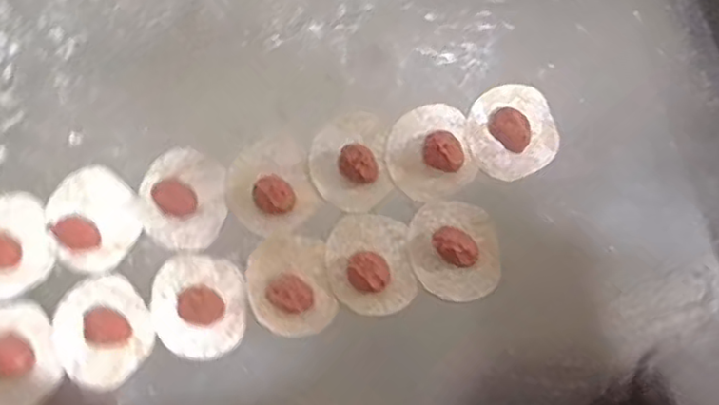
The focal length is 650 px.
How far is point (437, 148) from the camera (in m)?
0.568
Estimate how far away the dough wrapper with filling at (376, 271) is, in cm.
55.7
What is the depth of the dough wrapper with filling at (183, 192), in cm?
57.2
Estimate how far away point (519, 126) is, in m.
0.566
